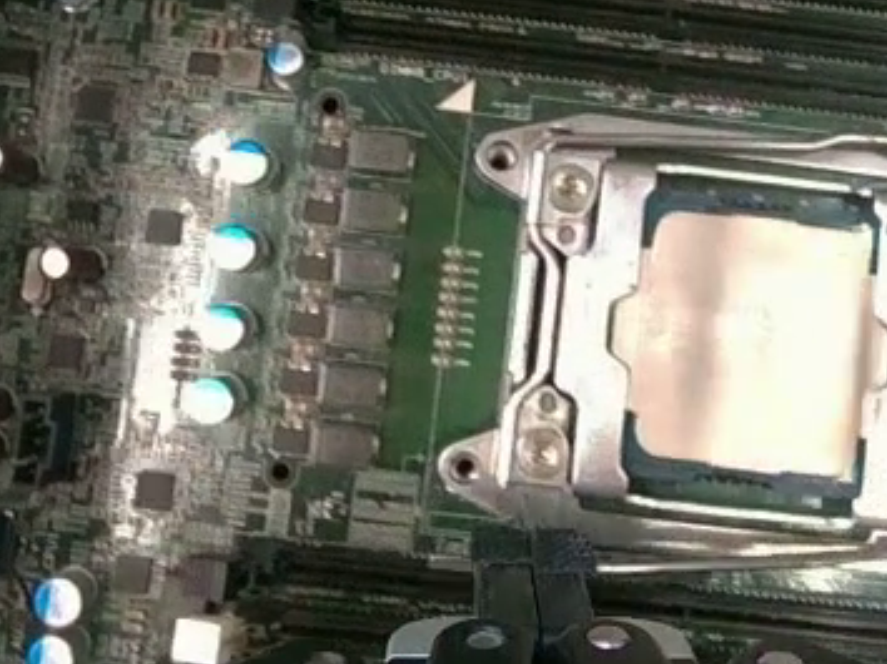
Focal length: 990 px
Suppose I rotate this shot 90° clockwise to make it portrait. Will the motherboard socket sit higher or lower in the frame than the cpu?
Higher.
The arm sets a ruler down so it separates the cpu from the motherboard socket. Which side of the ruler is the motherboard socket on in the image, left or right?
Left.
